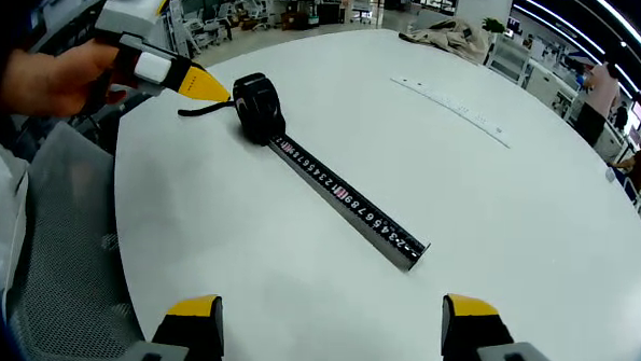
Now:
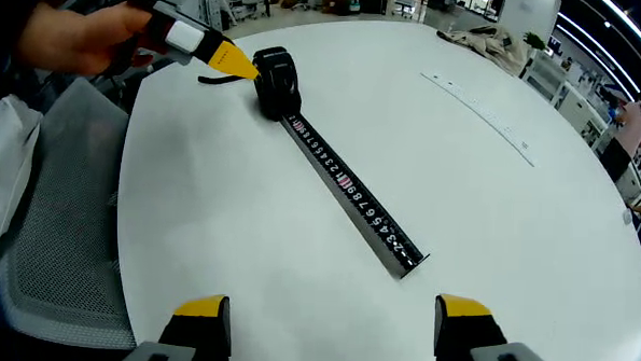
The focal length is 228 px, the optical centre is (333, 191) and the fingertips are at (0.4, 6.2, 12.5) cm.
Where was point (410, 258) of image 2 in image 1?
[414, 251]
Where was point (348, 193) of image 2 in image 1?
[346, 203]
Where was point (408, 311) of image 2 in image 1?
[414, 302]
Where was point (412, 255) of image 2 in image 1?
[415, 248]
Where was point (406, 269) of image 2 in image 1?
[412, 261]
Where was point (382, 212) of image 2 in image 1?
[381, 215]
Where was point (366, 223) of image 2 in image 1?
[368, 227]
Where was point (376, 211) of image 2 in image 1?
[375, 215]
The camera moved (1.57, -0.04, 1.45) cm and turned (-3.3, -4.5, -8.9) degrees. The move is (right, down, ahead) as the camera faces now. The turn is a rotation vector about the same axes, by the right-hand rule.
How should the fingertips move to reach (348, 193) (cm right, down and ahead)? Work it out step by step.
Match in image 1: (346, 203)
Lens distortion: small
Without the rotation = (346, 203) rotated by (3.3, 4.5, 8.9) degrees = (363, 193)
Shift in x = 363 − 348 = 15 px
Pixels from centre = 363 − 333 = 30 px
Depth = (focal length × move right − pixels from centre × move ahead) ÷ shift = (228 × 1.57 − 30 × 1.45) ÷ 15 = (357.96 − 43.5) ÷ 15 = 314.46 ÷ 15 = 21.0 cm
Right of the camera = (x − centre x) × depth ÷ focal length = (348 − 333) × 21.0 ÷ 228 = 1.4 cm
Down from the camera = (y − centre y) × depth ÷ focal length = (193 − 191) × 21.0 ÷ 228 = 0.2 cm
From the fingertips = (right, down, depth) − fingertips = (1.4, 0.2, 21.0) − (0.4, 6.2, 12.5) = (1.0, -6.0, 8.5) cm
Between the fingers? no
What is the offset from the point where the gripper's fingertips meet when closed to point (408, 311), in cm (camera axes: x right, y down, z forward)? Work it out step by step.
Match in image 1: (414, 302)
Lens distortion: too large to triangulate
Depth ≈ 16.2 cm
Right of the camera ≈ 6.2 cm
Down from the camera ≈ 9.9 cm
From the fingertips = (right, down, depth) − fingertips = (6.2, 9.9, 16.2) − (0.4, 6.2, 12.5) = (5.8, 3.7, 3.7) cm
Between the fingers? no
